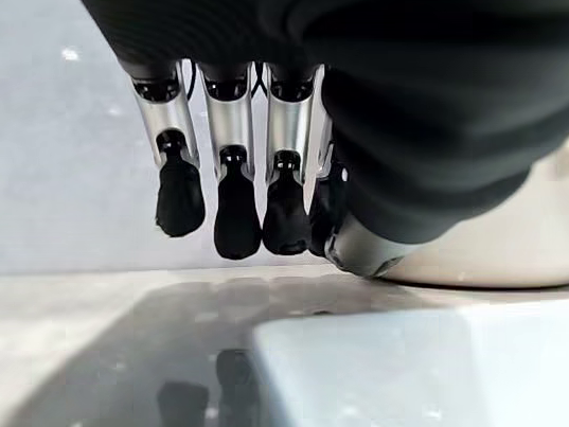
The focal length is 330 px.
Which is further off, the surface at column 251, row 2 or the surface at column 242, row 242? The surface at column 242, row 242
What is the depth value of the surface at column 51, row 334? Around 3.9 inches
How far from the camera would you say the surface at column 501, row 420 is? Around 3.0 inches
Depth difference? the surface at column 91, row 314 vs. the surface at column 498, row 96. Around 2.5 inches
